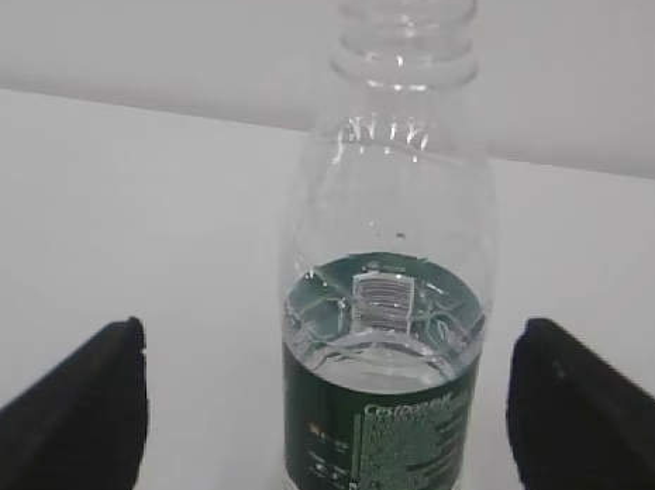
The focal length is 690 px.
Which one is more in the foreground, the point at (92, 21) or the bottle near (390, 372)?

bottle near (390, 372)

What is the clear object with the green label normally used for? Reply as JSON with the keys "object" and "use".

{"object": "plastic bottle", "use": "holding water or another drink"}

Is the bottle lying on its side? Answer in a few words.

No, it's standing upright.

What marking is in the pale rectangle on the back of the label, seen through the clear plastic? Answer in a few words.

Thin stripes, like a barcode

